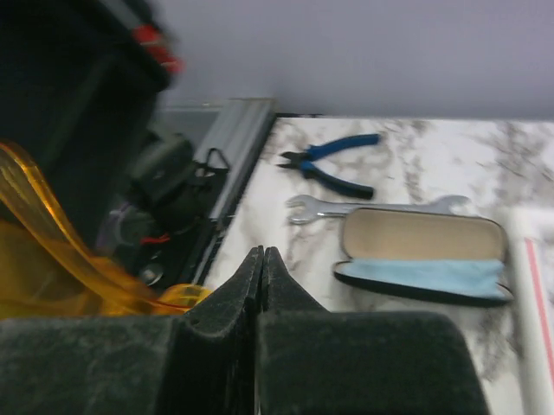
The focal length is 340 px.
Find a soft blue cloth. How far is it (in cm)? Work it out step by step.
Pixel: (473, 278)
Opposite edges: (357, 277), (498, 279)
Size in pixels = √((498 − 357)² + (279 − 277)²) = 141 px
Actual size ≈ 13.8 cm
Depth = focal length × actual size / size in pixels = 340 × 13.8 / 141 = 33.3 cm
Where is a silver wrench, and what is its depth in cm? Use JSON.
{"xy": [316, 209], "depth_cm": 43.4}
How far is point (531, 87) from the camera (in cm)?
48.2
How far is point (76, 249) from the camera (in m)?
0.10
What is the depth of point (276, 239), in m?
0.42
